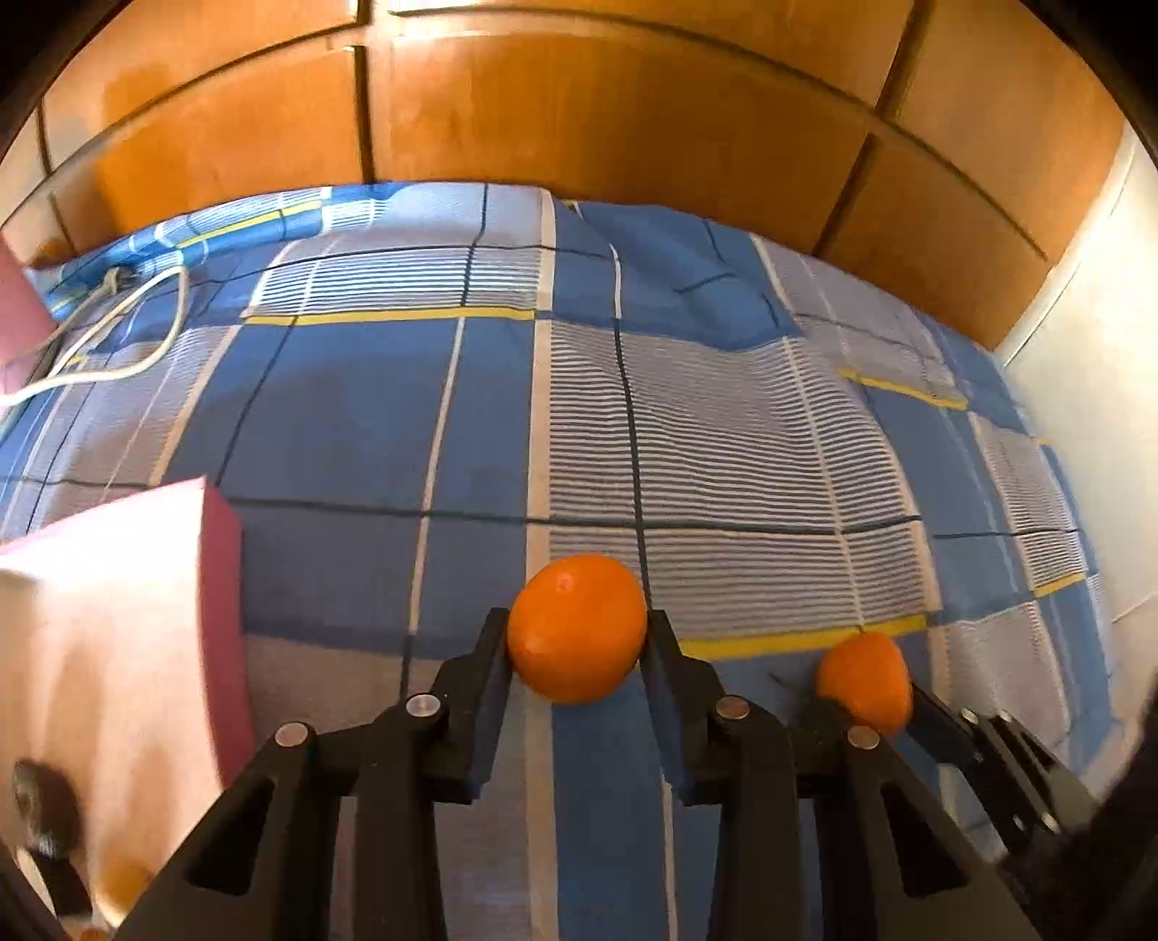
How wide is the orange at 577,625, for grasping purposes, in centimeters? Return JSON.
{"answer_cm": 3.4}
What's the range from the camera to the orange at 577,625, in centimeters? Return JSON.
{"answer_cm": 10.1}
